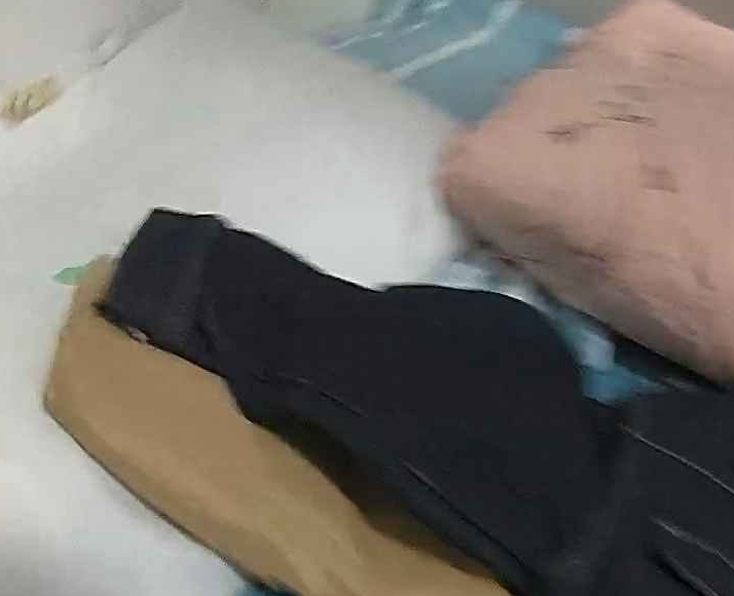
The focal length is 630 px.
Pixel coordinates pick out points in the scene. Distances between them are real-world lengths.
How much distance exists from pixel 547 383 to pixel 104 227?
0.969 ft

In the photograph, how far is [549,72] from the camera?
1.695ft

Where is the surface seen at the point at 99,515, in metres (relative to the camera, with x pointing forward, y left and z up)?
(0.255, 0.125, -0.088)

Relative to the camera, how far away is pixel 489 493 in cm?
30.0

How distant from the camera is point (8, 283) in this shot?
1.115 feet

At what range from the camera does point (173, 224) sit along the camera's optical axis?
33.9 cm

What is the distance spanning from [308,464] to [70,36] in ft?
1.332

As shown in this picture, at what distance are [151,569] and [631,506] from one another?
0.855ft

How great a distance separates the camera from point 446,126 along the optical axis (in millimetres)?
520

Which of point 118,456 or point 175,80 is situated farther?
point 175,80

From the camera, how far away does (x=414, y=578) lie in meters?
0.287

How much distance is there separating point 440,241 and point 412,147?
85 millimetres

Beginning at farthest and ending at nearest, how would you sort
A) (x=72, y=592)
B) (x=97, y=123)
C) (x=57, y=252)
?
(x=97, y=123), (x=57, y=252), (x=72, y=592)

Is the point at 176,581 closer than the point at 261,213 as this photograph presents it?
Yes

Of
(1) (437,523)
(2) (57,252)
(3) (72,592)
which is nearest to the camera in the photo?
(3) (72,592)

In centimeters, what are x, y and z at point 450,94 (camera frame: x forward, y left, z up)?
(62.3, -7.6, 21.1)

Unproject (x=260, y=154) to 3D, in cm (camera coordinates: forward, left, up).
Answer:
(44.9, 7.9, 10.5)

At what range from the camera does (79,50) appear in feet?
1.538

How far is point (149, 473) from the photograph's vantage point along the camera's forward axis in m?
0.266

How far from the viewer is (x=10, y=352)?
0.305 m

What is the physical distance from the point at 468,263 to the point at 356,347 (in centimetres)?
18.3
